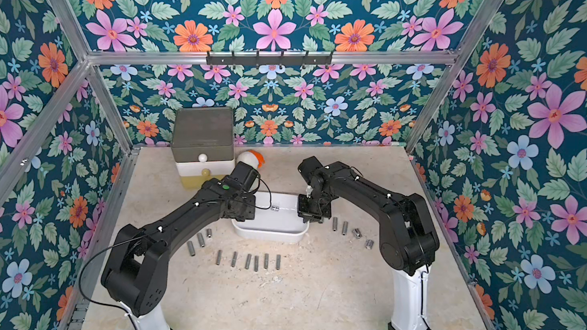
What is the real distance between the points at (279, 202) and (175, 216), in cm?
53.4
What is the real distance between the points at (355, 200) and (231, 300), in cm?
46.2
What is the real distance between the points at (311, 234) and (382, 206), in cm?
43.4
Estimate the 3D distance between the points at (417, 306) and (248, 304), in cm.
43.3
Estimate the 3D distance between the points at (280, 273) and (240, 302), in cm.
14.5
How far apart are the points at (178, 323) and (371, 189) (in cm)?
62.6
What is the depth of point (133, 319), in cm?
53.7
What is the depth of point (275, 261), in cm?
91.4
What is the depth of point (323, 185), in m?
0.745
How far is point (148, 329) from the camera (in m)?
0.563
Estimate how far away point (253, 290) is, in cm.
86.5
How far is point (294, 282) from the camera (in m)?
0.879
